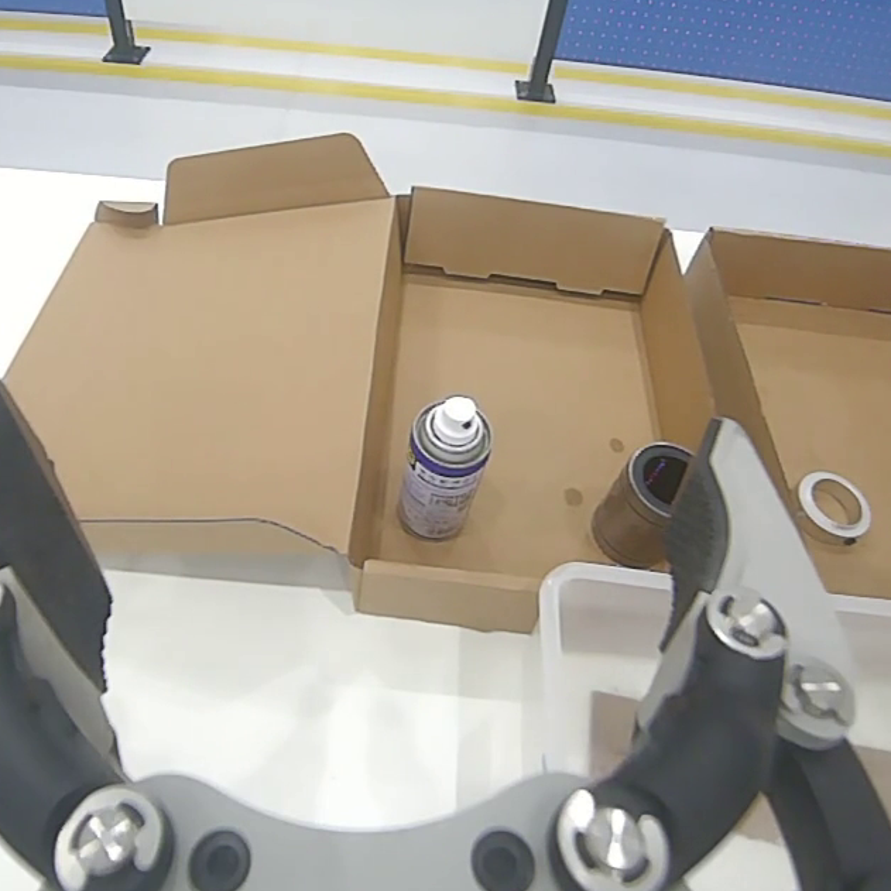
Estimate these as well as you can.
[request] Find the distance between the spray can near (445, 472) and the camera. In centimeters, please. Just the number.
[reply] 35.9
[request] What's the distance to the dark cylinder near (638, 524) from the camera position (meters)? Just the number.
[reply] 0.390
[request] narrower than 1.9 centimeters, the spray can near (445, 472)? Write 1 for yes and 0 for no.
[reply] 0
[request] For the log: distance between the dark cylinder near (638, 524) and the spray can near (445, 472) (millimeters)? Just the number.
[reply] 125
